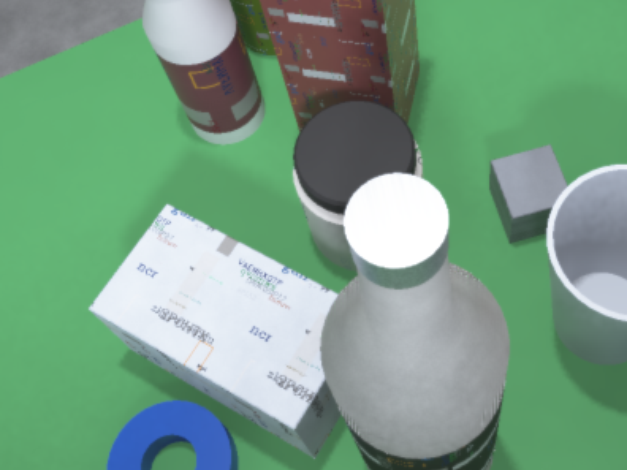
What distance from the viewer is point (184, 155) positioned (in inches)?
25.08

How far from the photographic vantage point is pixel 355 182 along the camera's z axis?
1.644 feet

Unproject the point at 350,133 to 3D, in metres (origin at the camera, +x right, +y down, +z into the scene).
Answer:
(0.021, -0.058, 0.515)

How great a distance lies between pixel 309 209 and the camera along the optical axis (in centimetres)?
52.1

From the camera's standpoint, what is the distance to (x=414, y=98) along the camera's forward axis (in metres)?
0.630

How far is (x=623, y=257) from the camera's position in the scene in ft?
1.742

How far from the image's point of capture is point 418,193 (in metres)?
0.262

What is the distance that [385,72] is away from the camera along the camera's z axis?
52.3 cm

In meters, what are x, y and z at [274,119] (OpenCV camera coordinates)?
(-0.027, -0.082, 0.639)

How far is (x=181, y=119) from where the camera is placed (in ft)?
2.133

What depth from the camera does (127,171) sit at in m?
0.638
